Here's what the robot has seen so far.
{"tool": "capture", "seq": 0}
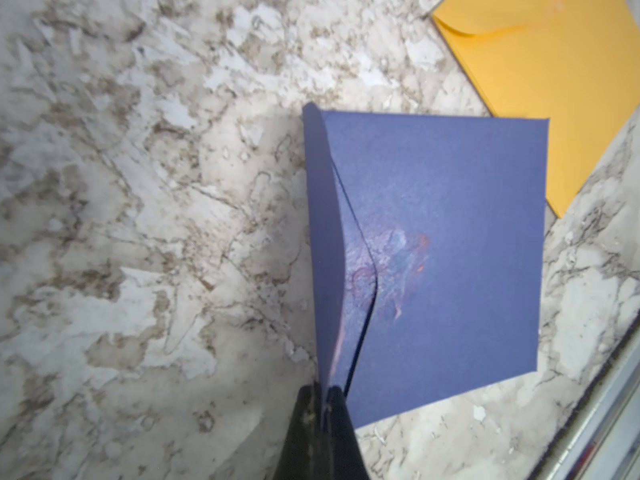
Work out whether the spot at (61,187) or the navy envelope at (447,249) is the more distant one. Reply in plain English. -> Of the spot at (61,187) and the navy envelope at (447,249), the one with the larger depth is the navy envelope at (447,249).
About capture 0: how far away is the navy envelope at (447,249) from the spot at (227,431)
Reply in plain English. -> The vector from the spot at (227,431) to the navy envelope at (447,249) has a length of 9.9 cm.
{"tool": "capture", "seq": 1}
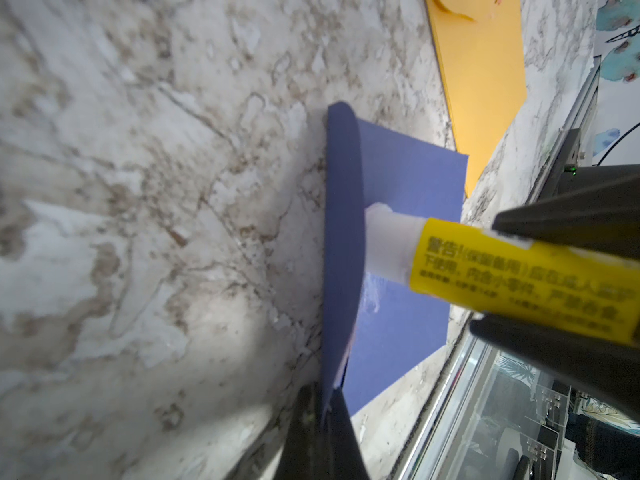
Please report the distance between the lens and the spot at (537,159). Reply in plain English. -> The range from the camera to the spot at (537,159) is 27.2 cm.
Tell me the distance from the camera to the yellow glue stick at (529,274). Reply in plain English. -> Measured from the camera, the yellow glue stick at (529,274) is 6.6 cm away.
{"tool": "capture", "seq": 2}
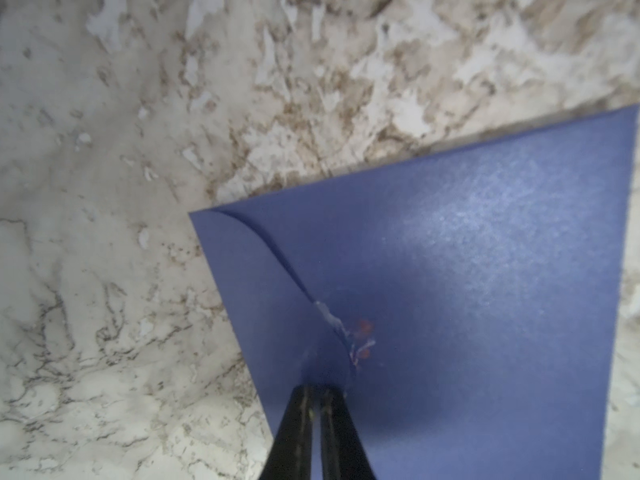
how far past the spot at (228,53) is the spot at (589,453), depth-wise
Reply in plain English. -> Along the viewing axis, the spot at (589,453) lies beyond the spot at (228,53) by 2.3 cm.
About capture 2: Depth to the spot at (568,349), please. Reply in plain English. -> From the look of it, the spot at (568,349) is 7.5 cm from the camera.
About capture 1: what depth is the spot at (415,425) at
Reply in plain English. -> The range from the camera to the spot at (415,425) is 16.1 cm.
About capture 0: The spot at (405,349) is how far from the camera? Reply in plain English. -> The scene depth at the spot at (405,349) is 9.9 cm.
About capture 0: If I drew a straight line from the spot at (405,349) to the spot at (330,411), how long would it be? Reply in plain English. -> Measured point to point, the spot at (405,349) and the spot at (330,411) are 3.6 cm apart.
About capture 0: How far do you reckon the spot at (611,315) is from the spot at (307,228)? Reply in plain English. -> The distance from the spot at (611,315) to the spot at (307,228) is 17.8 cm.
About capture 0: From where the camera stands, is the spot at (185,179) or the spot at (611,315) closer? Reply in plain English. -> Out of the spot at (185,179) and the spot at (611,315), closest to the camera is the spot at (185,179).
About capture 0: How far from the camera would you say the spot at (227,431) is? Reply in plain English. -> The spot at (227,431) is at a depth of 8.9 cm.
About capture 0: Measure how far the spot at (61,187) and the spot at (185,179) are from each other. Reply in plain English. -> The distance from the spot at (61,187) to the spot at (185,179) is 3.3 cm.
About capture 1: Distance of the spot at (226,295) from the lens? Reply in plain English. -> The spot at (226,295) lies at roughly 7.1 cm from the camera.
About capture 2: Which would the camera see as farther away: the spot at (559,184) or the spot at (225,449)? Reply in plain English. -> Of the two, the spot at (559,184) and the spot at (225,449), the farther is the spot at (225,449).
